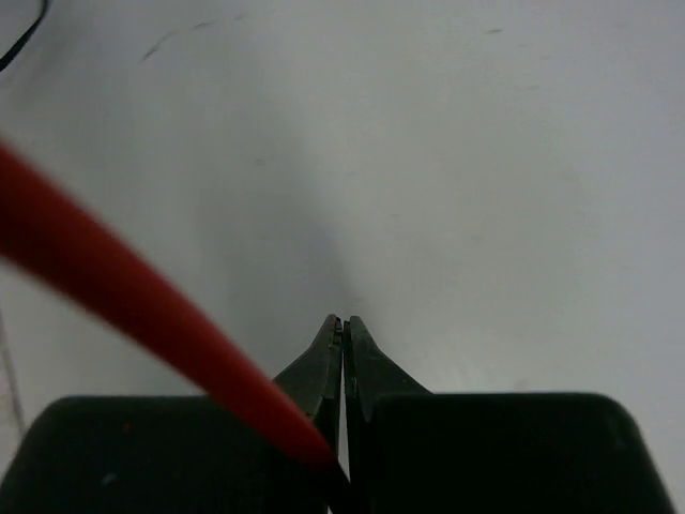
Between the spot at pixel x=232, y=108 and the spot at pixel x=328, y=356, which is at greater depth?
spot at pixel x=232, y=108

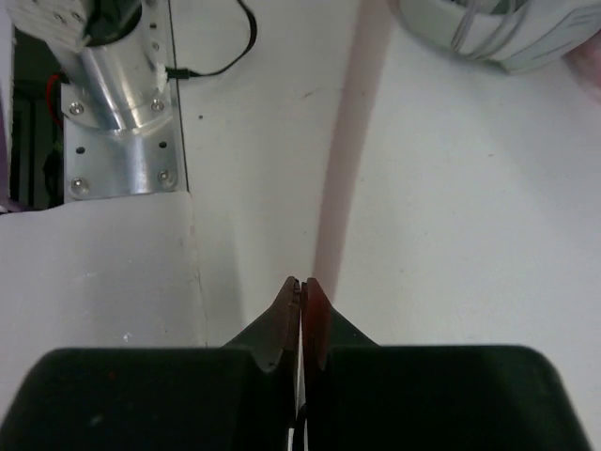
Between the spot at pixel x=558, y=148 and the spot at pixel x=347, y=254, which is at greater depth?
spot at pixel x=558, y=148

